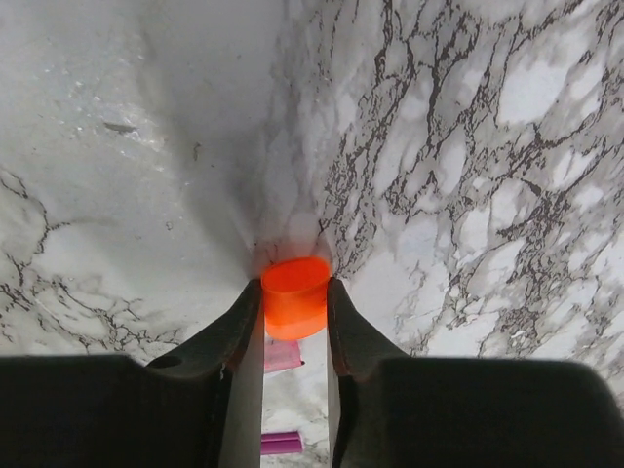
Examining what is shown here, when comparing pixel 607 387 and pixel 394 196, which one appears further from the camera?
pixel 394 196

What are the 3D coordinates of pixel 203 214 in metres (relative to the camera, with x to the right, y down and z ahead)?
(-0.035, -0.008, 0.121)

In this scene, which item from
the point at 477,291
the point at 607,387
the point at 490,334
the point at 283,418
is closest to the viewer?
the point at 607,387

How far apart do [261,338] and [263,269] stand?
0.095ft

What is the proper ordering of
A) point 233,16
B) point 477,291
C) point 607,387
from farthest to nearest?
1. point 477,291
2. point 233,16
3. point 607,387

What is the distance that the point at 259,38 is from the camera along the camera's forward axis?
0.290 feet

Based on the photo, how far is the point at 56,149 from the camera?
0.317 feet

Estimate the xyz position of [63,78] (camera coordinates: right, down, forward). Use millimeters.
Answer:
(-57, -36, 86)

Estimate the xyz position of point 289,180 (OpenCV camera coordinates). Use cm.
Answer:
(-0.8, -1.8, 11.9)

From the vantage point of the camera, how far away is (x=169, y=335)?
0.162 m

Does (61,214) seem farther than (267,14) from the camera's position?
Yes

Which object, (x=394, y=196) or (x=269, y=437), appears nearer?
(x=394, y=196)

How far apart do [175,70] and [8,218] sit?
6.7 cm

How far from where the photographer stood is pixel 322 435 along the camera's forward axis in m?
0.293

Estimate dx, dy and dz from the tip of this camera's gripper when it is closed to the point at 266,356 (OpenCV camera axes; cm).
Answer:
(-1.6, 3.6, 3.0)

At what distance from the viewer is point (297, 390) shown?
227 millimetres

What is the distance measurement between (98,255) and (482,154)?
13.1cm

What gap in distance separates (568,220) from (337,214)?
0.108 metres

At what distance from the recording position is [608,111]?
12.7 cm

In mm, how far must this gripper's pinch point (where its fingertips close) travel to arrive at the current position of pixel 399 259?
44

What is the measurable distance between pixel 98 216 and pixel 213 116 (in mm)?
48

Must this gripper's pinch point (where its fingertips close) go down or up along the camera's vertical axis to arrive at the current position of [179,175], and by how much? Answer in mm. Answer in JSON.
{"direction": "up", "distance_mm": 37}

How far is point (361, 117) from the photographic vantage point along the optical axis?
109 millimetres

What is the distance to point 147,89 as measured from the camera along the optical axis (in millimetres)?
91

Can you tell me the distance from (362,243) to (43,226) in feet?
0.342

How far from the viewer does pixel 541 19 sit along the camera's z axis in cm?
10.0

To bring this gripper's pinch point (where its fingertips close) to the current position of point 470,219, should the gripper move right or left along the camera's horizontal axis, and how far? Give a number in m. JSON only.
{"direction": "right", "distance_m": 0.068}
